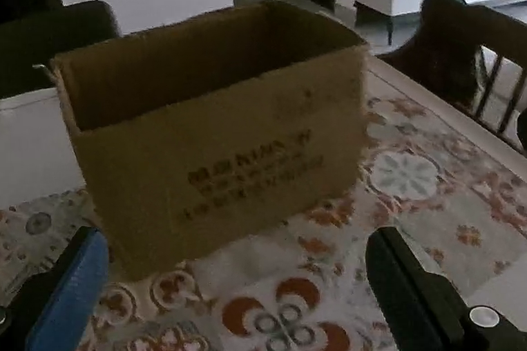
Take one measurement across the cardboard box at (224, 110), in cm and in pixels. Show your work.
True size: about 20.4 cm
Edges: (196, 17), (260, 229)
Apparent size = sqrt((260 - 196)^2 + (229 - 17)^2) = 221 px
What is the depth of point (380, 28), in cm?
249.0
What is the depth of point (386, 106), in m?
0.505
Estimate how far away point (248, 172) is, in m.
0.318
